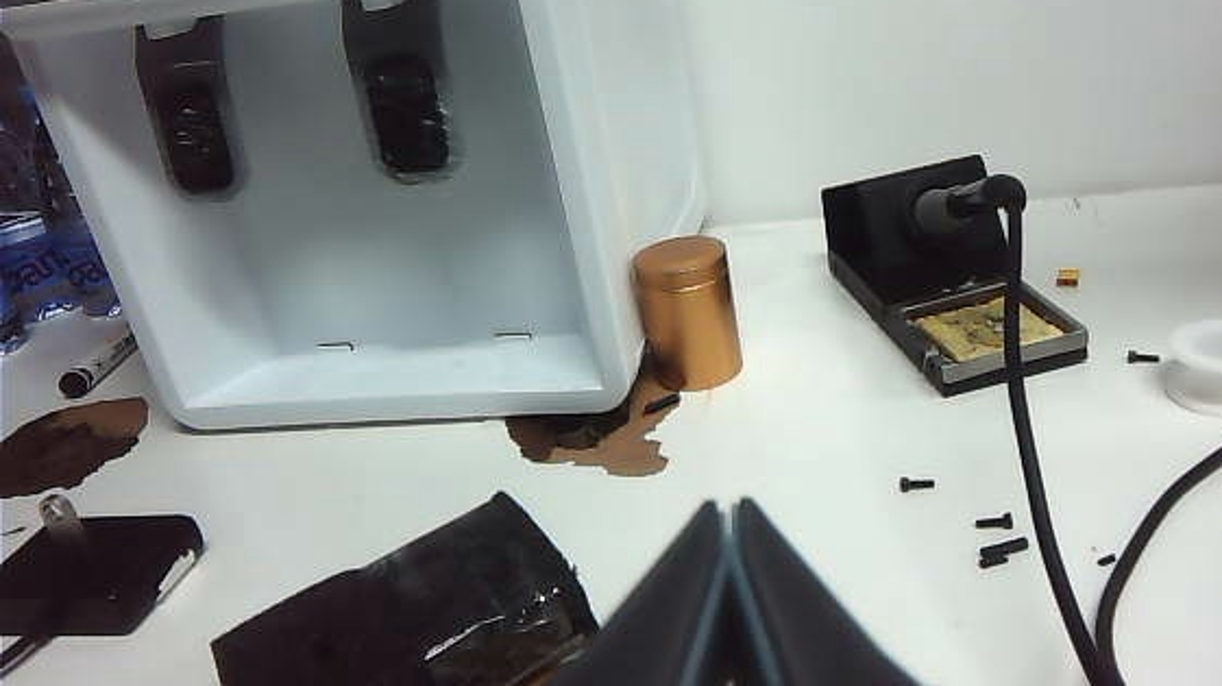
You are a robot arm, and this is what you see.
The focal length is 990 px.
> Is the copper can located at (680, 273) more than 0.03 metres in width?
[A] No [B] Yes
B
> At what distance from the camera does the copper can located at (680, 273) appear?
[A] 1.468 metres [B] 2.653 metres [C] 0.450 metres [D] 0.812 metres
C
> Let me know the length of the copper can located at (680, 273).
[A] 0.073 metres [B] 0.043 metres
A
